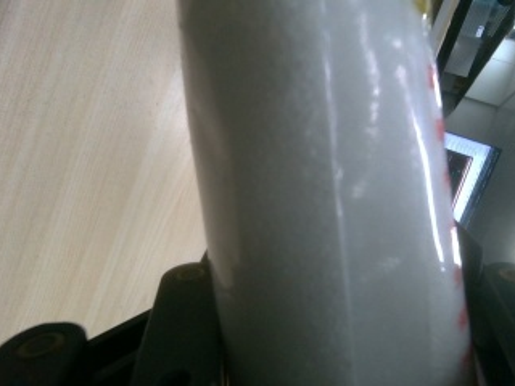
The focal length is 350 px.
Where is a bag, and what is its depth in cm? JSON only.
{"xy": [321, 184], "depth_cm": 5.6}
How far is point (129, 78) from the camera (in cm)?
21.2
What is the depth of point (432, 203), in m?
0.06
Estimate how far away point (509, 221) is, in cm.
361.1
